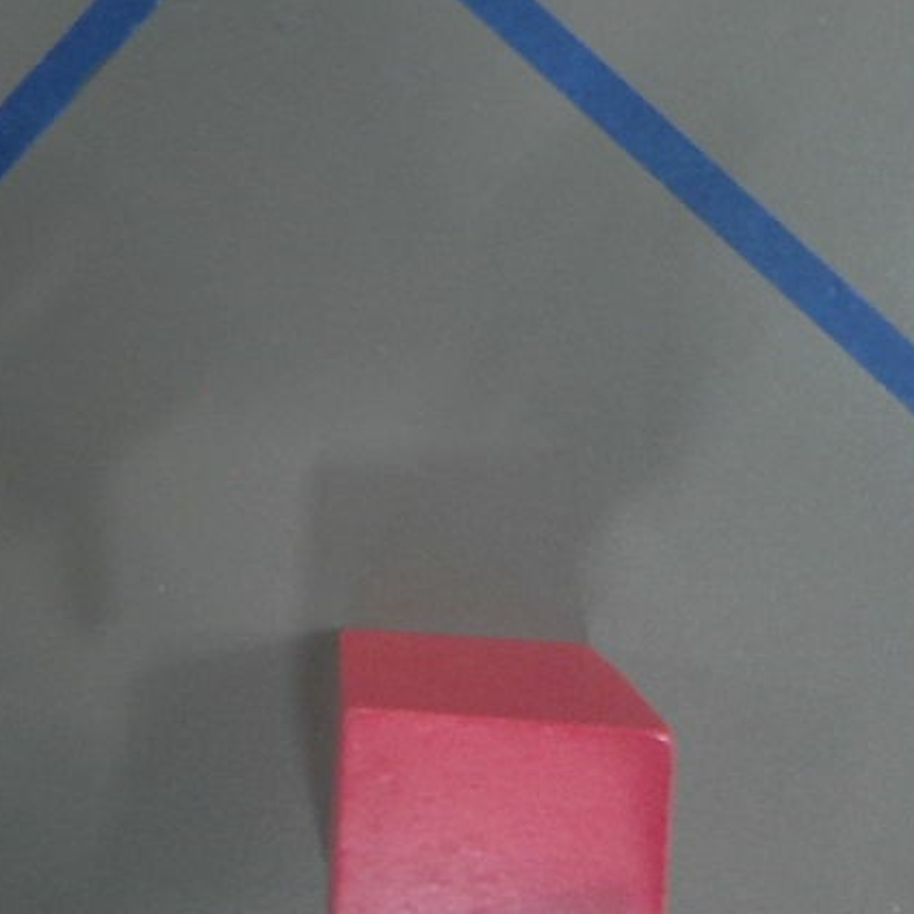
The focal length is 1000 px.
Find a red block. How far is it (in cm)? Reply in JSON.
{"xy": [503, 763], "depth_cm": 15.1}
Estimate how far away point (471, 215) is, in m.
0.20
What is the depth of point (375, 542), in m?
0.20
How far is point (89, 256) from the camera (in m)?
0.20
